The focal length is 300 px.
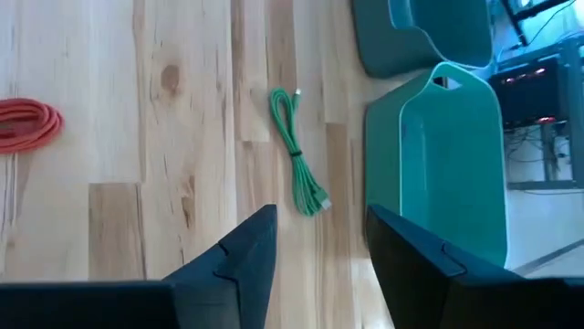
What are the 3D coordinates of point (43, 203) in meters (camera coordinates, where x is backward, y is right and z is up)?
(-0.232, -0.202, -0.031)

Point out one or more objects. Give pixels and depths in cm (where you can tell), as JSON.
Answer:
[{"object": "teal bin", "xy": [438, 156], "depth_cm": 50.6}, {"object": "green cable", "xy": [298, 153]}]

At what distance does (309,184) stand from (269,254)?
28.5cm

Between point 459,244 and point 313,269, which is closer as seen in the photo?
point 313,269

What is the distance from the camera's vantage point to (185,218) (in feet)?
0.961

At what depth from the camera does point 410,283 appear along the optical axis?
0.242ft

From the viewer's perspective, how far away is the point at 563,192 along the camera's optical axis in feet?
10.279

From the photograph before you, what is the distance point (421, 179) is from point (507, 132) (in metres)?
2.625

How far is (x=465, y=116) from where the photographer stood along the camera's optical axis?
1.533ft

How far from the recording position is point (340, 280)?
0.402 m

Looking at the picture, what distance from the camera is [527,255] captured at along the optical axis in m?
2.637

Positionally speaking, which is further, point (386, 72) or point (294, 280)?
point (386, 72)

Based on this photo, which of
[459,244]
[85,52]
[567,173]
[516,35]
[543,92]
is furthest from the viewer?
[516,35]

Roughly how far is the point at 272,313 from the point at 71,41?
33.4 cm

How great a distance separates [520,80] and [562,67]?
256 mm

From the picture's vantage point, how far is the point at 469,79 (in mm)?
407

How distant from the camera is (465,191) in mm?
472

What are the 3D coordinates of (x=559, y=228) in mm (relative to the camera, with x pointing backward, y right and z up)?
(-3101, 2777, -674)
